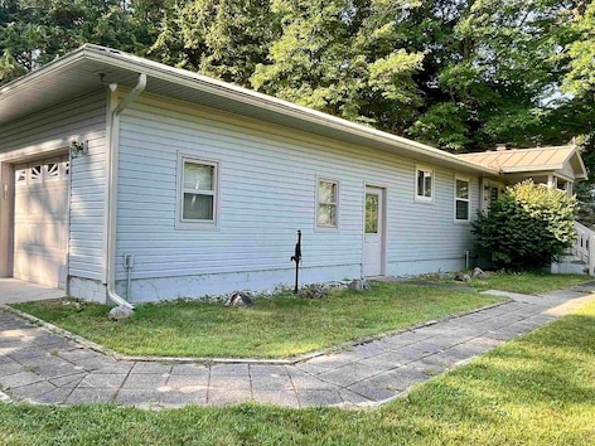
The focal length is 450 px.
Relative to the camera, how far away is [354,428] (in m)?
2.62

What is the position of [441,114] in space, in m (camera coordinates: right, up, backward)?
(5.81, 4.43, -18.97)

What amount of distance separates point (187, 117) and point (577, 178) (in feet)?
51.1

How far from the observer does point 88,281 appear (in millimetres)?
5897

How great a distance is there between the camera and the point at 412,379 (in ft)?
11.8

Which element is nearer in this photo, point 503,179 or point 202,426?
point 202,426

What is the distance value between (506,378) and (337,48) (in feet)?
52.5

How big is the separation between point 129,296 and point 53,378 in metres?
2.73

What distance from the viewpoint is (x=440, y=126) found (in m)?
19.7

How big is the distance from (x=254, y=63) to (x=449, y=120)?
8.47 metres

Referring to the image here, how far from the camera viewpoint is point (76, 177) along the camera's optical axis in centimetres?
615

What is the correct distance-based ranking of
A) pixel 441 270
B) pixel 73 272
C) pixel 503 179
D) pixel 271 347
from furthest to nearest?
1. pixel 503 179
2. pixel 441 270
3. pixel 73 272
4. pixel 271 347

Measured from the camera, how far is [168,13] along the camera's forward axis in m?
20.7

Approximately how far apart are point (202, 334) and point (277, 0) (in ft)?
54.2

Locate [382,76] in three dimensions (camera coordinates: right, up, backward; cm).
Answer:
(310, 542, -1705)

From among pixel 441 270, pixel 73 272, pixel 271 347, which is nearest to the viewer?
pixel 271 347

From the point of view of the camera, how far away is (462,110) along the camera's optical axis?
20209 millimetres

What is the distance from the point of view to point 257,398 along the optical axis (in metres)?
3.02

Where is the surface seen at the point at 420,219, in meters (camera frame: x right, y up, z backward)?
(3.03, 0.08, -11.62)

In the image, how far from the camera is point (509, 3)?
19085 mm

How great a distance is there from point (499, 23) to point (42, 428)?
21.8m

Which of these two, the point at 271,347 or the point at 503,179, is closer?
the point at 271,347

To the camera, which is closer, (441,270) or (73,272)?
(73,272)
